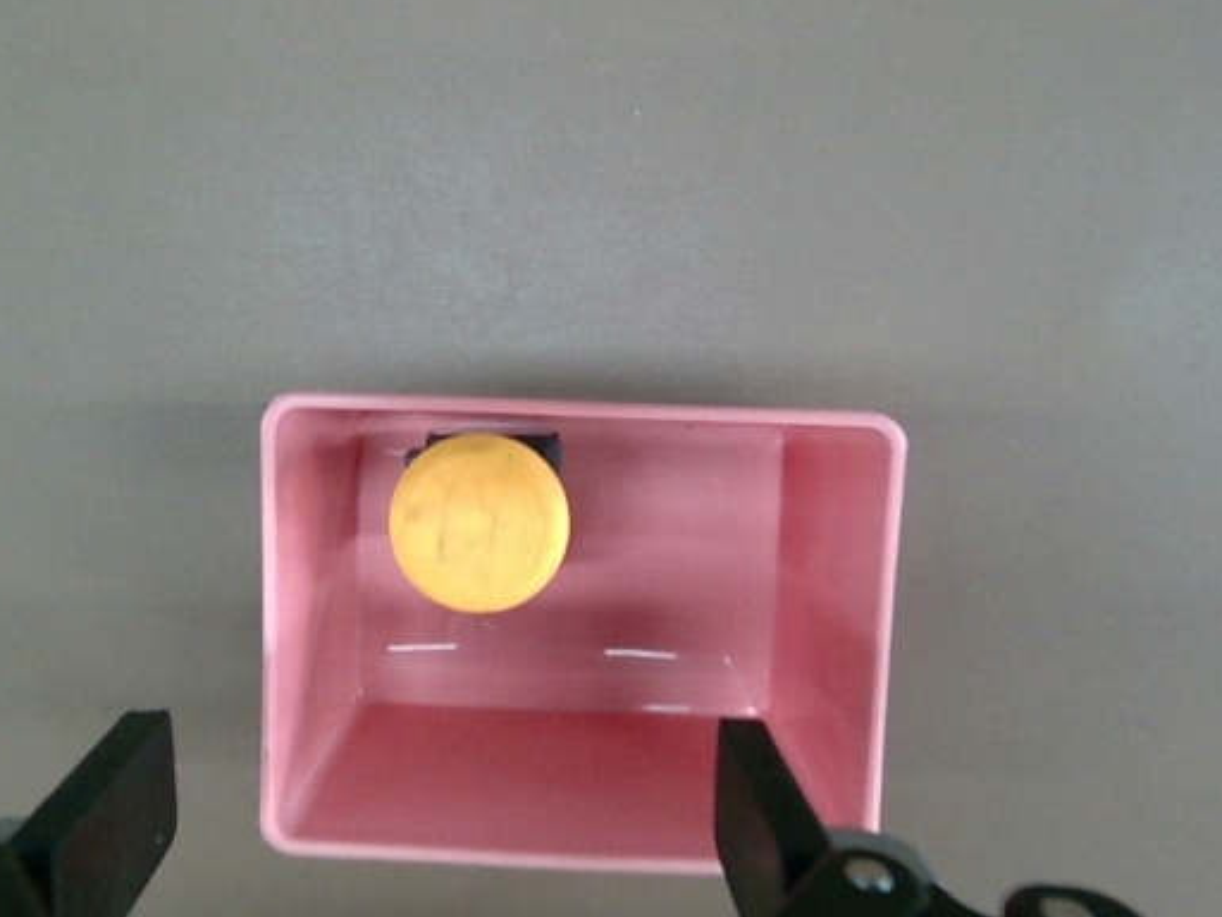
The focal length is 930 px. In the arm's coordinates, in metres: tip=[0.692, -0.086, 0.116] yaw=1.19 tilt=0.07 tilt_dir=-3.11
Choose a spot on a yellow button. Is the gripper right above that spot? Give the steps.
Yellow button: pixel (480, 521)
Spot straight below the gripper: (486, 583)
Gap right in the picture ≈ 0.003 m
Gap up in the picture ≈ 0.033 m
Picture right, in the arm's axes = (cos(yaw), sin(yaw)) = (cos(1.19), sin(1.19)) = (0.372, 0.928)
Picture up, in the arm's axes = (-sin(yaw), cos(yaw)) = (-0.928, 0.372)
Move = gap right · picture right + gap up · picture up = 0.003 · (0.372, 0.928) + 0.033 · (-0.928, 0.372) = (-0.030, 0.015) m
New position = tip + move = (0.692, -0.086) + (-0.030, 0.015) = (0.662, -0.071) m
Distance to move = √((-0.030)² + 0.015²) = 0.034 m
Lined up (within 0.02 m)? 0.034 ≥ 0.02, so no
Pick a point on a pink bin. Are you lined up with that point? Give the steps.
Pink bin: pixel (581, 414)
Spot straight below the gripper: (486, 583)
Gap right in the picture ≈ 0.025 m
Gap up in the picture ≈ 0.055 m
Picture right, in the arm's axes = (cos(yaw), sin(yaw)) = (cos(1.19), sin(1.19)) = (0.372, 0.928)
Picture up, in the arm's axes = (-sin(yaw), cos(yaw)) = (-0.928, 0.372)
Move = gap right · picture right + gap up · picture up = 0.025 · (0.372, 0.928) + 0.055 · (-0.928, 0.372) = (-0.042, 0.044) m
New position = tip + move = (0.692, -0.086) + (-0.042, 0.044) = (0.650, -0.042) m
Distance to move = √((-0.042)² + 0.044²) = 0.061 m
Lined up (within 0.02 m)? 0.061 ≥ 0.02, so no
